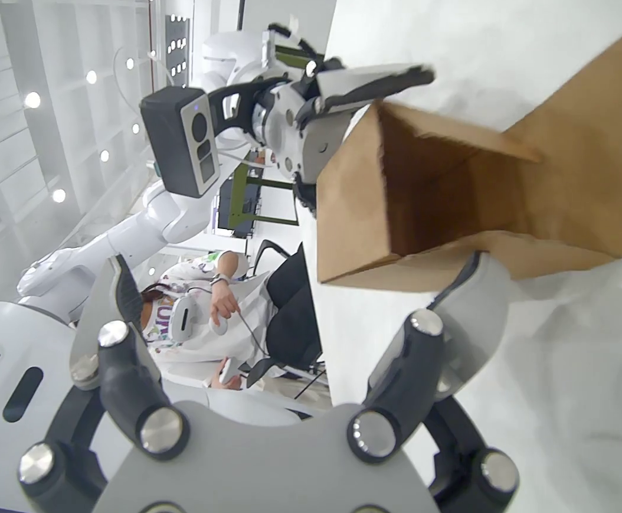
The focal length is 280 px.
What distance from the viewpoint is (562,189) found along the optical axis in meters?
0.12

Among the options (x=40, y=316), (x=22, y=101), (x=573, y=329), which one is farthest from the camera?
(x=22, y=101)

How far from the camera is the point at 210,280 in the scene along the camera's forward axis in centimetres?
106.8

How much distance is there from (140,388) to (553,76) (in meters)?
0.21

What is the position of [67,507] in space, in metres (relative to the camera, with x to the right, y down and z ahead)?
(-0.049, 0.052, 0.050)

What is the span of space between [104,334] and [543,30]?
0.748 ft

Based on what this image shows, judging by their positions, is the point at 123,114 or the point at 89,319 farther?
the point at 123,114

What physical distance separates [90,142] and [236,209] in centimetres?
520.7

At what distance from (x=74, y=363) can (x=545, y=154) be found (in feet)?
0.64

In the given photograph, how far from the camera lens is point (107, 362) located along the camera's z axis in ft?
0.22

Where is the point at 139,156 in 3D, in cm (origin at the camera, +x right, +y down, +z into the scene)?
(-388.5, -228.3, 582.9)

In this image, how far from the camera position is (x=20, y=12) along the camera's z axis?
2804 mm

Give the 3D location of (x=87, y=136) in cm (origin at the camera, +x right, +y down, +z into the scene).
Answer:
(-392.4, -210.6, 431.5)

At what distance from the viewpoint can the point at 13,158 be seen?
3.35 metres

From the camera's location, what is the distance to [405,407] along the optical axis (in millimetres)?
66

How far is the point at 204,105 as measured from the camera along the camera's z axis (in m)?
0.16

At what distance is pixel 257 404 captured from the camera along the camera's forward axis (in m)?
0.52

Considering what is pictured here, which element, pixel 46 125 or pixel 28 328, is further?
pixel 46 125

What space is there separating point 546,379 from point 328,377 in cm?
32.0

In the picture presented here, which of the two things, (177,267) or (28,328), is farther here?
(177,267)

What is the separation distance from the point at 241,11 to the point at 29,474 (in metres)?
1.62

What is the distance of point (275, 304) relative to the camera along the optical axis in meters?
1.09

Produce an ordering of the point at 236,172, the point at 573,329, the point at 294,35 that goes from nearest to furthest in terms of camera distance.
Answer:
1. the point at 573,329
2. the point at 294,35
3. the point at 236,172
